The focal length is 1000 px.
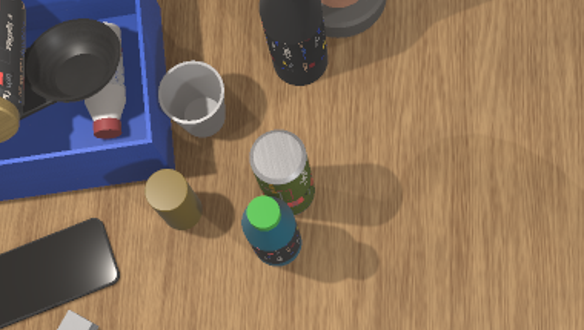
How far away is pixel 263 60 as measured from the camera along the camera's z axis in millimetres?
1093

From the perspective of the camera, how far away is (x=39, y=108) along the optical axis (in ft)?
3.35

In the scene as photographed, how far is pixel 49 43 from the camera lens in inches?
40.62

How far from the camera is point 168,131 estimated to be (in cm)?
105.5

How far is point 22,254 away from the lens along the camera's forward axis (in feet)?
3.43

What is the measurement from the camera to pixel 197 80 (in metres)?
1.05

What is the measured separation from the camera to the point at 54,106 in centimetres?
109.5

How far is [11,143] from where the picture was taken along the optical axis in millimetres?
1087

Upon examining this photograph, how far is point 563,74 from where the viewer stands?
1061mm
